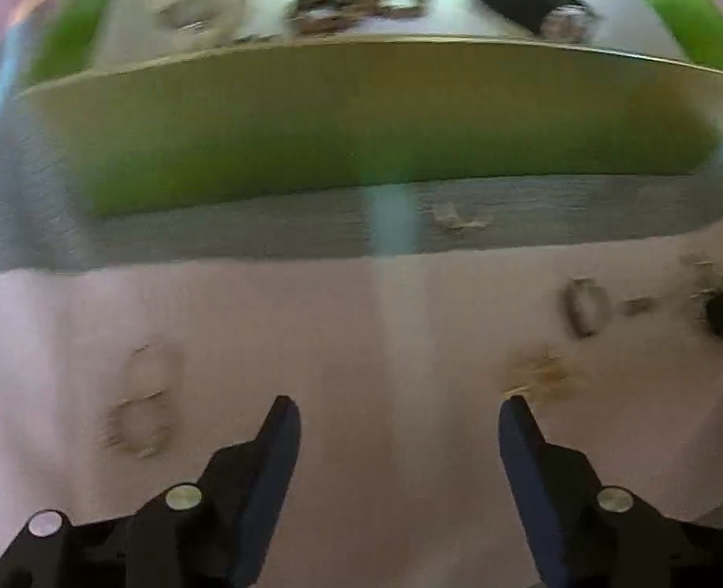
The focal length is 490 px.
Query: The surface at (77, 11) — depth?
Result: 130 millimetres
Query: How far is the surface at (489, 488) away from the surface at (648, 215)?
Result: 139 millimetres
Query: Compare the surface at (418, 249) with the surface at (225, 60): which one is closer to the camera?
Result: The surface at (225, 60)
